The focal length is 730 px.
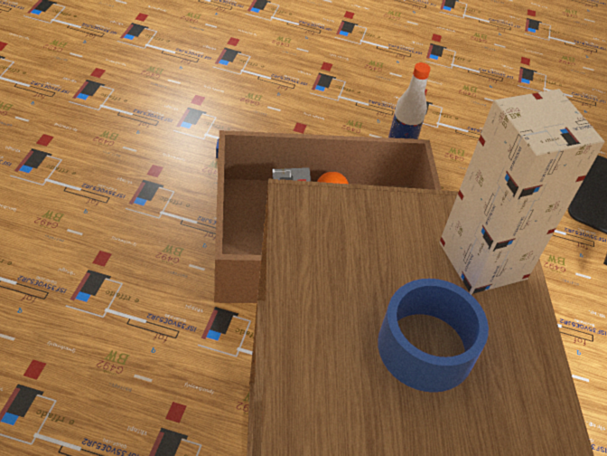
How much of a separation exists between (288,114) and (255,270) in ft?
1.67

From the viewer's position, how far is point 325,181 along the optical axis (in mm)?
1377

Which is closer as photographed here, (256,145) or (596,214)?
(256,145)

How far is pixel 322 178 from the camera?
4.547ft

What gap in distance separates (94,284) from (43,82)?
547 mm

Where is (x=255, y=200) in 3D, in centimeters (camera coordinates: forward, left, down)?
(140.5, 9.3, -5.3)

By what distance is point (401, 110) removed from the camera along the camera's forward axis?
141.2 centimetres

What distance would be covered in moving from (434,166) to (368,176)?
0.496 feet

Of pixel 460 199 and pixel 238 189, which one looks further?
pixel 238 189

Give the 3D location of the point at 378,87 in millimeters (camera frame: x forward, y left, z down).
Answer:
(1675, -174, -323)

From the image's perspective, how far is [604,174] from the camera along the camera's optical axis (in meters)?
1.55

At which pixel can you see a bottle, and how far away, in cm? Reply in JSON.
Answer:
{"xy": [411, 106], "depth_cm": 139.8}

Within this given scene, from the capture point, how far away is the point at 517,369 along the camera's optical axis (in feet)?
2.24

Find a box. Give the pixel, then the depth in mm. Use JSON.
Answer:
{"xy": [518, 187], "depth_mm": 619}

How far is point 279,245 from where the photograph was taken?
2.465ft

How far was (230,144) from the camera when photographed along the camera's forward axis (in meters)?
1.36

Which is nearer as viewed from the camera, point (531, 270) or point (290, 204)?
point (531, 270)

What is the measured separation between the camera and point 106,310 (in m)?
1.22

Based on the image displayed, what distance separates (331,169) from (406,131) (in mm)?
168
